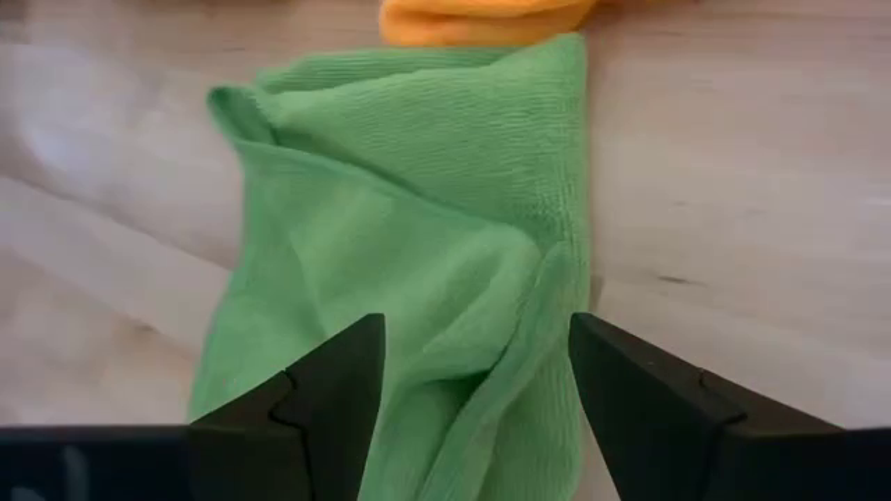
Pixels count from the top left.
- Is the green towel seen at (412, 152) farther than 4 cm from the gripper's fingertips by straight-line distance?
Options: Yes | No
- Yes
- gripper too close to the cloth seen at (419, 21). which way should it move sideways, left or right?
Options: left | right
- right
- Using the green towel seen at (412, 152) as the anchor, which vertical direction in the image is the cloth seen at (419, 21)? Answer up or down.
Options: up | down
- up
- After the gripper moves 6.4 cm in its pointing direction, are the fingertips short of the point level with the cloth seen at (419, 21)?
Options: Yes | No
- Yes
